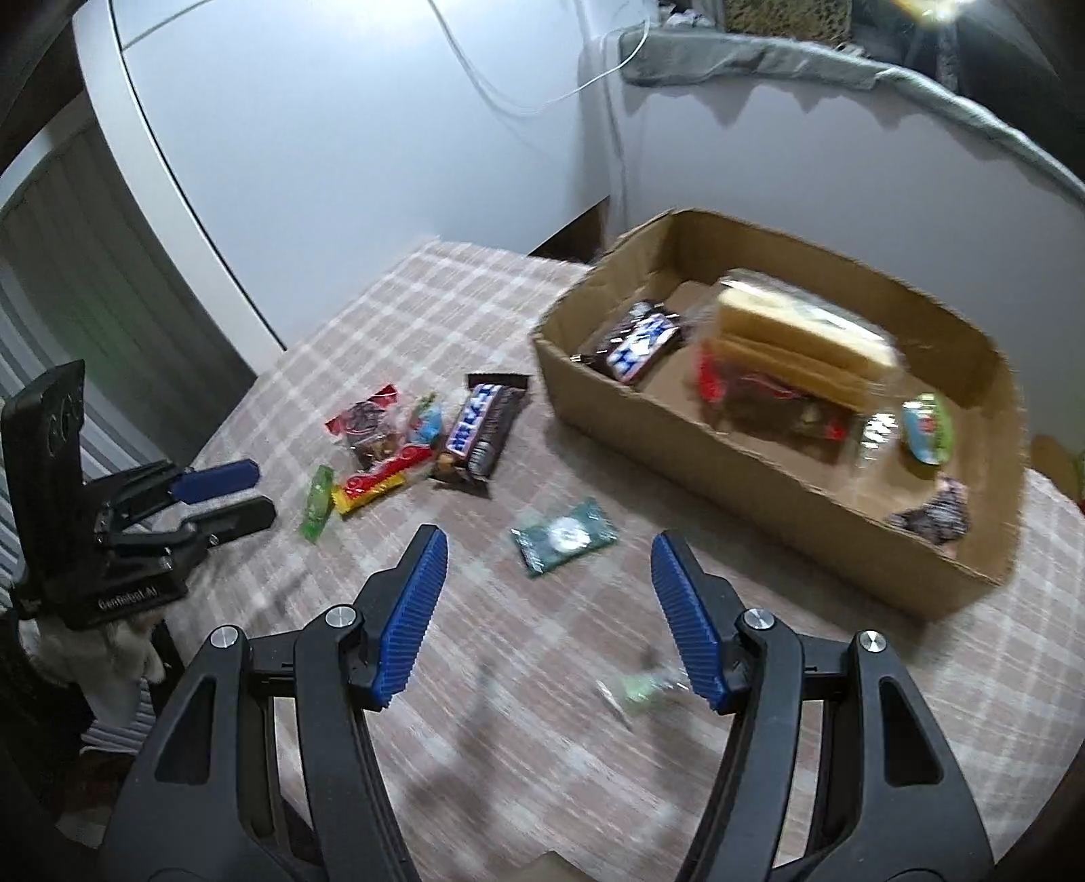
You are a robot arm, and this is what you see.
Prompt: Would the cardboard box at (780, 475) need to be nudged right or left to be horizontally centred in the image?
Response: left

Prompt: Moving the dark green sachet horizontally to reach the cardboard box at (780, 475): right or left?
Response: right

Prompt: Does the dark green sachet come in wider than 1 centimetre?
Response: yes

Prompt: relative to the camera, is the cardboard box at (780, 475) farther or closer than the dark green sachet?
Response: closer

